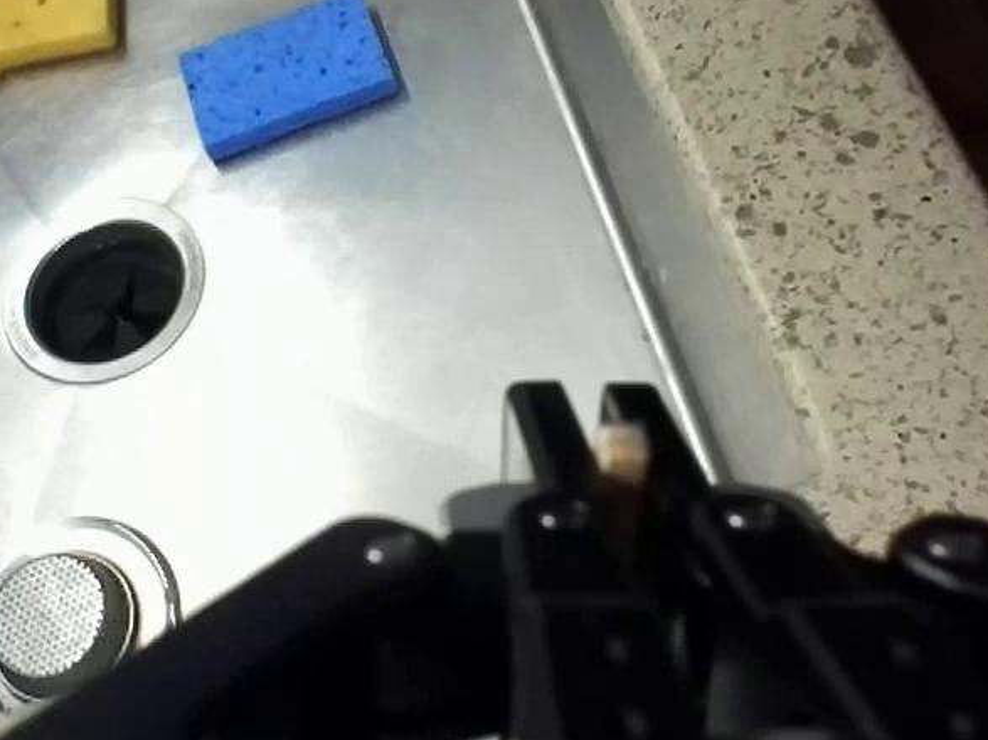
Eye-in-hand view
Looking at this picture, how long is the blue sponge at (300, 69)?
Around 4.4 inches.
Could you estimate how far the yellow sponge at (31, 5) is from the camera?
Around 29.1 inches.
